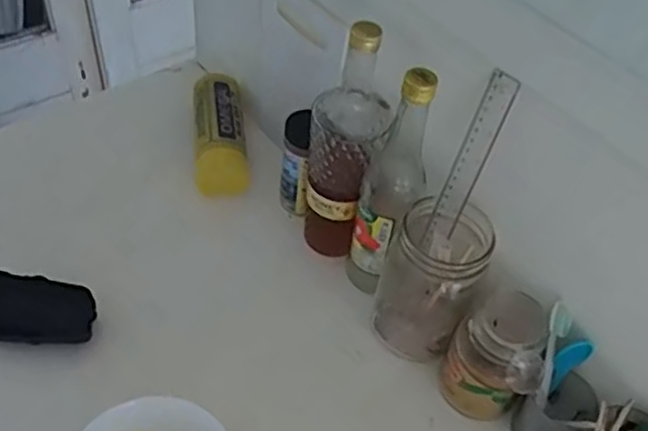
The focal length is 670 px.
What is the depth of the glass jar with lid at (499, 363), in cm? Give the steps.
Endpoints: (495, 292), (494, 419)
True span ≈ 11.8 cm
Apparent span = sqrt((495 - 494)^2 + (419 - 292)^2) = 127 px
Depth = focal length * true span / apparent span = 670 * 11.8 / 127 = 62.3 cm
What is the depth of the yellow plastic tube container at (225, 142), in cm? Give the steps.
Endpoints: (216, 72), (223, 196)
True span ≈ 15.7 cm
Apparent span = sqrt((223 - 216)^2 + (196 - 72)^2) = 124 px
Depth = focal length * true span / apparent span = 670 * 15.7 / 124 = 84.8 cm
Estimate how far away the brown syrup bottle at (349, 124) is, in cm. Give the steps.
Endpoints: (380, 26), (308, 246)
True span ≈ 23.2 cm
Apparent span = sqrt((380 - 308)^2 + (246 - 26)^2) = 231 px
Depth = focal length * true span / apparent span = 670 * 23.2 / 231 = 67.3 cm
